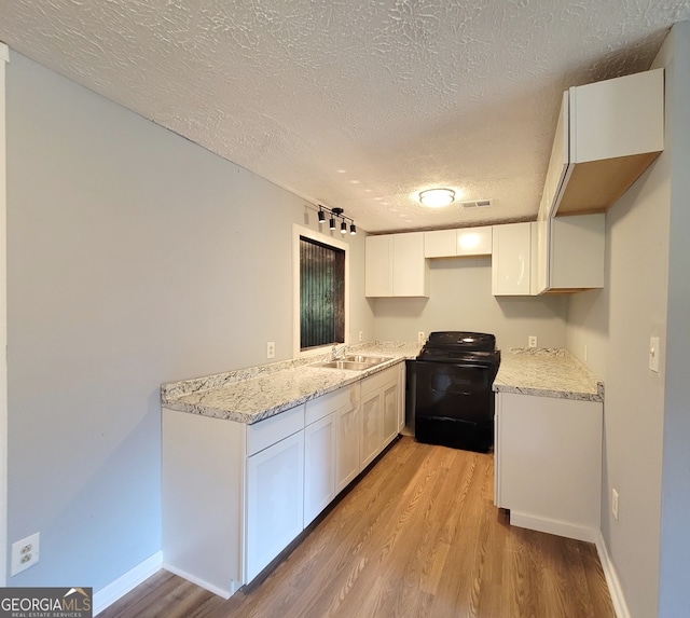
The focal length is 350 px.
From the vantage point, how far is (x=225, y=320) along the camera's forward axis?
6.97 feet

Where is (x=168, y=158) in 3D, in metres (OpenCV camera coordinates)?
(-0.90, -0.77, 1.80)

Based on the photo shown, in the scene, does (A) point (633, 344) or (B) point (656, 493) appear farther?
(A) point (633, 344)

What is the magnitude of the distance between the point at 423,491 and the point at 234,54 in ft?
8.86

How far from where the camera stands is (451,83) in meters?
1.39

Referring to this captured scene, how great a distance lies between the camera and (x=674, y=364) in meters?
1.09

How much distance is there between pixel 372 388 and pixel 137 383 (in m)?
1.64

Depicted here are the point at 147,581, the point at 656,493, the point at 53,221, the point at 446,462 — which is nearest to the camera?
the point at 656,493

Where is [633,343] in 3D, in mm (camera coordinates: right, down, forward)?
(1153, 138, 1408)

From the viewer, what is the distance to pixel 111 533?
1543 millimetres

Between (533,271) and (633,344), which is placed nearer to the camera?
(633,344)

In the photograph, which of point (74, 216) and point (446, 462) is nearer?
point (74, 216)

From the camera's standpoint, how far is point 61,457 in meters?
1.38

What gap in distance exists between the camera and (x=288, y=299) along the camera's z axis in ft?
8.80

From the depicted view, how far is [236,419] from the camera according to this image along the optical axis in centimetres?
154

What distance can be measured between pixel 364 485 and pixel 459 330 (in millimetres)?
2042

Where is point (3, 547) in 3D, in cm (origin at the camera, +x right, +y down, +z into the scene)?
(-119, 83, 123)

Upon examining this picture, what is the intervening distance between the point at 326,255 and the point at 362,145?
156 cm

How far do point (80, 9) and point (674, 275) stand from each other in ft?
6.50

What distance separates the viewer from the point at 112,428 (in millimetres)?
1547

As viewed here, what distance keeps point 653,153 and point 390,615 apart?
2.01m

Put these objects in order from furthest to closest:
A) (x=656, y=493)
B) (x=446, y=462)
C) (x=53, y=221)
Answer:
(x=446, y=462), (x=53, y=221), (x=656, y=493)

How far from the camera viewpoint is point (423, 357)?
11.1 ft
